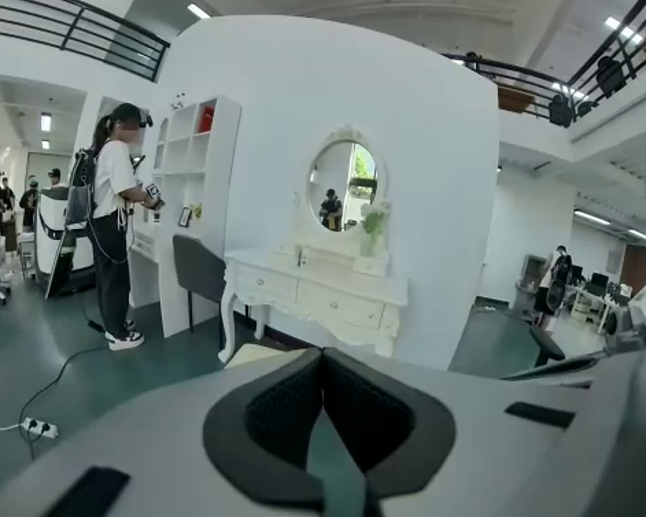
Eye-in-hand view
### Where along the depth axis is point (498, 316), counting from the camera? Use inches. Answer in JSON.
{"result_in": 104.3}

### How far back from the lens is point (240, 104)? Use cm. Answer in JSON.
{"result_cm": 143.3}

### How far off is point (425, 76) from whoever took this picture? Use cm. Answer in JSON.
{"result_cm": 94.3}

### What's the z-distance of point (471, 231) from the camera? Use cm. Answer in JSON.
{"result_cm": 101.9}

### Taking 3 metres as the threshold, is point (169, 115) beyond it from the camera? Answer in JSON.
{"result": false}

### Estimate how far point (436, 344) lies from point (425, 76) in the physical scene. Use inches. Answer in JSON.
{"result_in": 65.5}

